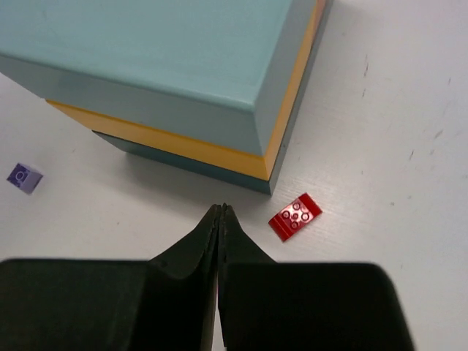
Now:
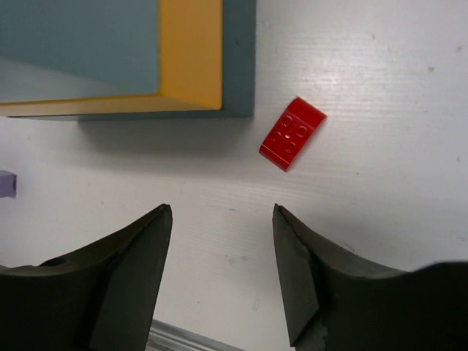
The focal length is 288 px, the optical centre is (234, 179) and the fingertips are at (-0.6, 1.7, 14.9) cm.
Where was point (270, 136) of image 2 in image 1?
[282, 213]
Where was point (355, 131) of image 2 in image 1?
[339, 228]
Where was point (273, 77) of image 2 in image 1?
[292, 175]
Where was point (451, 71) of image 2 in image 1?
[403, 209]
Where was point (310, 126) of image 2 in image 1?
[311, 214]
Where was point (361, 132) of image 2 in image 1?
[343, 230]
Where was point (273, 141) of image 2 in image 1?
[284, 216]
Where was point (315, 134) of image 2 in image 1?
[312, 221]
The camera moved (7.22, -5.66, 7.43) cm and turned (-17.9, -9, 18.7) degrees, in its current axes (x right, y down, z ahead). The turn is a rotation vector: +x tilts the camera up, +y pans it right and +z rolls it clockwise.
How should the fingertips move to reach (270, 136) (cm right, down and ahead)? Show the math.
Same point in image 1: (282, 213)
Lens distortion: small
With the camera's turn undone = (282, 213) rotated by (17.9, 9, -18.7) degrees = (325, 97)
Parallax in x = 325 - 270 = 55 px
Pixels from centre = 325 - 234 = 91 px
Depth = (focal length * move right - pixels from centre * move ahead) / parallax = (288 * 7.22 - 91 * 7.43) / 55 = (2079.36 - 676.13) / 55 = 1403.23 / 55 = 25.5 cm
Right of the camera = (x - centre x) * depth / focal length = (270 - 234) * 25.5 / 288 = 3.2 cm
Down from the camera = (y - centre y) * depth / focal length = (136 - 179) * 25.5 / 288 = -3.8 cm
From the fingertips = (right, down, depth) - fingertips = (3.2, -3.8, 25.5) - (-0.6, 1.7, 14.9) = (3.8, -5.5, 10.6) cm
Would closing now pinch that exact spot? no
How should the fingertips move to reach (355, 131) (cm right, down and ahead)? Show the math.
Same point in image 1: (339, 228)
Lens distortion: small
With the camera's turn undone = (339, 228) rotated by (17.9, 9, -18.7) degrees = (392, 91)
Parallax in y = 91 - 131 = -40 px
Pixels from centre = 91 - 179 = -88 px
Depth = (focal length * move down - pixels from centre * move ahead) / parallax = (288 * (-5.66) - (-88) * 7.43) / (-40) = (-1630.08 - (-653.84)) / (-40) = -976.24 / (-40) = 24.4 cm
Right of the camera ~ 10.4 cm
Down from the camera ~ -4.1 cm
From the fingertips = (right, down, depth) - fingertips = (10.4, -4.1, 24.4) - (-0.6, 1.7, 14.9) = (11.0, -5.8, 9.5) cm
Would closing now pinch that exact spot? no
